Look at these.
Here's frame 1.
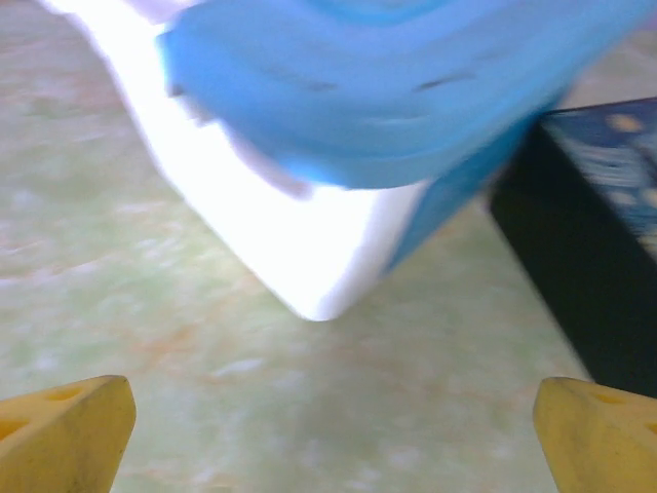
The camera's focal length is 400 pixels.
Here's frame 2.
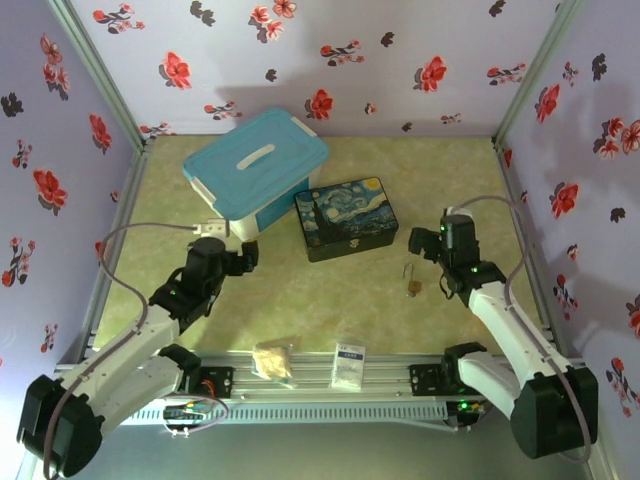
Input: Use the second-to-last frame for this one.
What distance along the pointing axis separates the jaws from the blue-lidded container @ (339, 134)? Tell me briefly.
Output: 1.6 centimetres more.
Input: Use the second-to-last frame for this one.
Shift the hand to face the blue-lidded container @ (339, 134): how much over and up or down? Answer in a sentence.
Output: It needs 0.1 centimetres right and 5.2 centimetres up.
